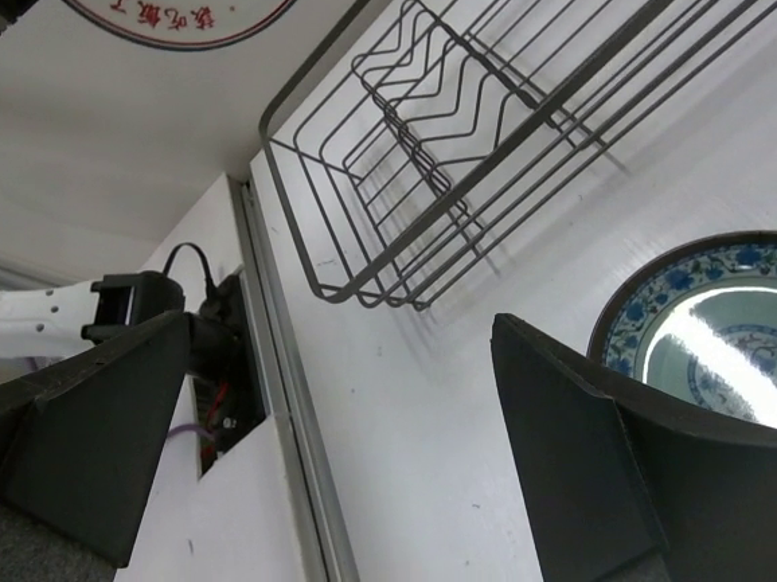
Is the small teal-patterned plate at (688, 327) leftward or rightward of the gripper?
Right
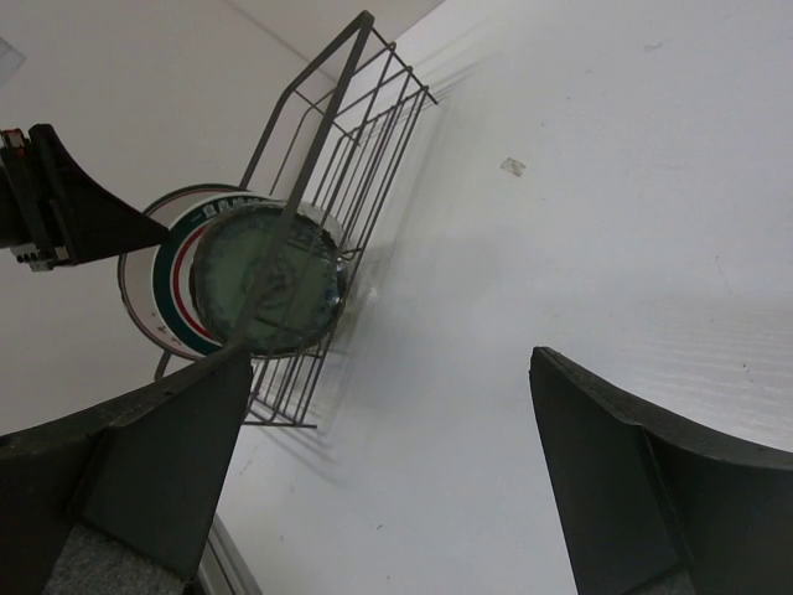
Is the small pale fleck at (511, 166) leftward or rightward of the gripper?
Right
